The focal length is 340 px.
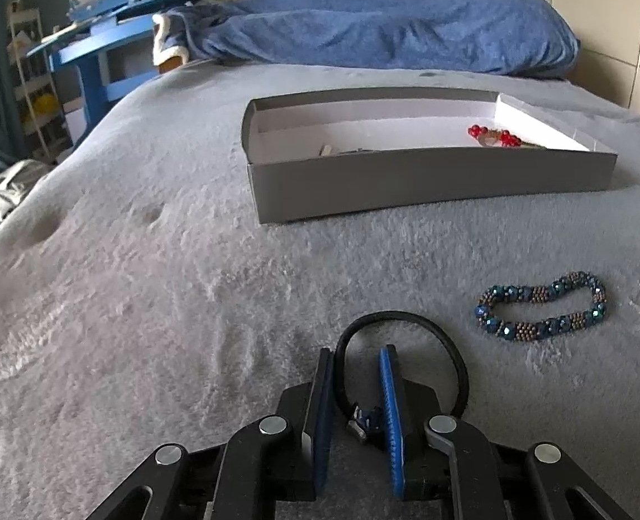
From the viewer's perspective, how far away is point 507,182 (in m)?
0.197

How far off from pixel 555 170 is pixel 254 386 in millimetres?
231

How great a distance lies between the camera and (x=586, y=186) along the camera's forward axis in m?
0.209

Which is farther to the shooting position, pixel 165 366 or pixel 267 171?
pixel 267 171

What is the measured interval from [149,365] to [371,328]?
0.089 meters

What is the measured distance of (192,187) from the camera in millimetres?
243

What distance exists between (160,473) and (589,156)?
299mm

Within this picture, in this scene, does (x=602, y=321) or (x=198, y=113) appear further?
(x=198, y=113)

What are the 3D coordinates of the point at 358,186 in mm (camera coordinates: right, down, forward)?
(20, -40, 183)

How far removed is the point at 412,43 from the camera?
34.13 inches

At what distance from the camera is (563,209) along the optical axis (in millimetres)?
191

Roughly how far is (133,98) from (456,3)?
1.037m

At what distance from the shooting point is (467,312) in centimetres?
13.1

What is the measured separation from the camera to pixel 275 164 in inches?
6.55

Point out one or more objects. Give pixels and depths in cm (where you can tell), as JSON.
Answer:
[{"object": "blanket", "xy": [136, 298], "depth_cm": 15.0}, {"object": "grey box", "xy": [415, 186], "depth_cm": 18.8}, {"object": "blue bead bracelet", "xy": [544, 306]}, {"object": "black hair tie", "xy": [415, 343]}]

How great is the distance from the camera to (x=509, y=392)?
99mm

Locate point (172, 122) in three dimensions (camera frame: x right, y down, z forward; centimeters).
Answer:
(-20.2, -18.5, 40.9)
